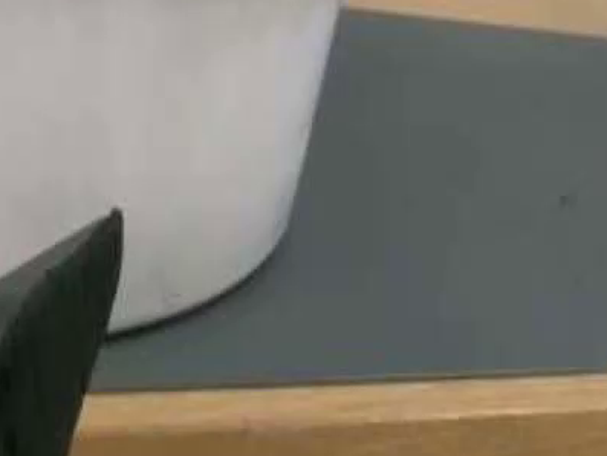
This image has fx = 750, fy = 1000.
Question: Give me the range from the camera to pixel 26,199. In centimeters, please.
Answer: 22.3

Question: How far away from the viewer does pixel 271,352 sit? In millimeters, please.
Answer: 255

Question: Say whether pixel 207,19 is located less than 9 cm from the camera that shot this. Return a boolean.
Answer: false

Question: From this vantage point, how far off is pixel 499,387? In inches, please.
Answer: 10.3

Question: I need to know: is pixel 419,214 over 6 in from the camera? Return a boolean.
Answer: true

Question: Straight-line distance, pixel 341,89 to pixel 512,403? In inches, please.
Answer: 9.0

